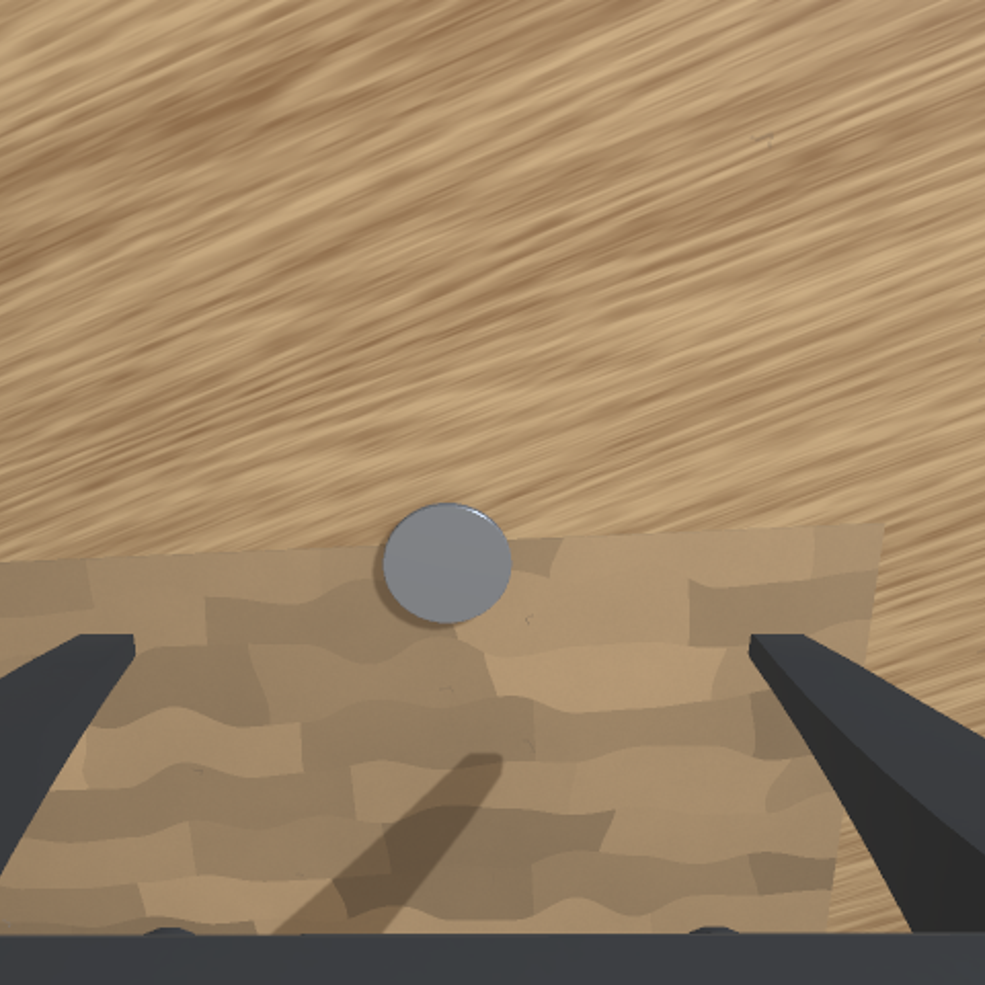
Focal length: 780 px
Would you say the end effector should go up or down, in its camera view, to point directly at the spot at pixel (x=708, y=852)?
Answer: down
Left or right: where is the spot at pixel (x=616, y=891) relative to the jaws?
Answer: right
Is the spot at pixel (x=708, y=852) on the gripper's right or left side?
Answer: right
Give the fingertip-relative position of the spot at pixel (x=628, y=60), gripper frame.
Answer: right: 30 millimeters / up: 87 millimeters / forward: 34 millimeters
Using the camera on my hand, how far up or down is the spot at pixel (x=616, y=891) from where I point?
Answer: down: 86 millimeters
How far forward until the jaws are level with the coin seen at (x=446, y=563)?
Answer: 34 millimeters
